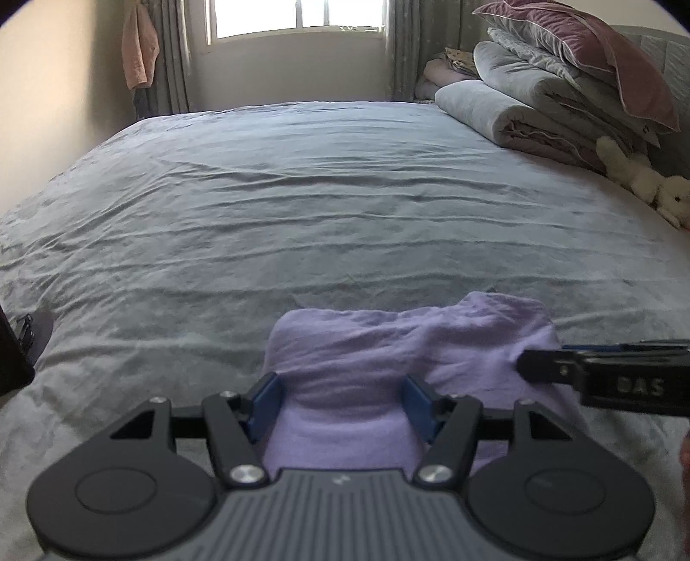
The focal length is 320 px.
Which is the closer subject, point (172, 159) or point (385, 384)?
point (385, 384)

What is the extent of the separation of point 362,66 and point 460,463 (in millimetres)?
2406

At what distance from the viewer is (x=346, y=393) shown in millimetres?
138

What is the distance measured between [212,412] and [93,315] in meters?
0.206

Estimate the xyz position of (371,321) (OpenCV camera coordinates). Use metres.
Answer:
(0.017, 0.010, 0.179)

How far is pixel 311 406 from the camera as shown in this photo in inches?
5.35

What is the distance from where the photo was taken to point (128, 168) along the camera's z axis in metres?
0.554

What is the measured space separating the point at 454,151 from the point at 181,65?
7.023 ft

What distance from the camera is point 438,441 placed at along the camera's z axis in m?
0.072

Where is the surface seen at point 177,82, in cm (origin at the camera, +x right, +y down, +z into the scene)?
(-113.5, -153.3, 162.7)

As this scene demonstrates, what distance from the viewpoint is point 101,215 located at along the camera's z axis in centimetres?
35.7

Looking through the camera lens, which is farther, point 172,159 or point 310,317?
point 172,159

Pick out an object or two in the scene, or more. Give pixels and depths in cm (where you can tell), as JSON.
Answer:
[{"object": "cream plush toy", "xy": [647, 181]}, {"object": "lilac knitted garment", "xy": [388, 345], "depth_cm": 15.9}, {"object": "grey bed sheet", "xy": [302, 194], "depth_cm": 36.1}]

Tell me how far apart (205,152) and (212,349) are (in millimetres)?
537

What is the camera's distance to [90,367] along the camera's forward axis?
0.167 meters

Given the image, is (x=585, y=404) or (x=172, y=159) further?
(x=172, y=159)

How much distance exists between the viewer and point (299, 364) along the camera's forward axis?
14.8cm

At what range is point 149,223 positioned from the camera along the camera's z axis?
1.069 ft
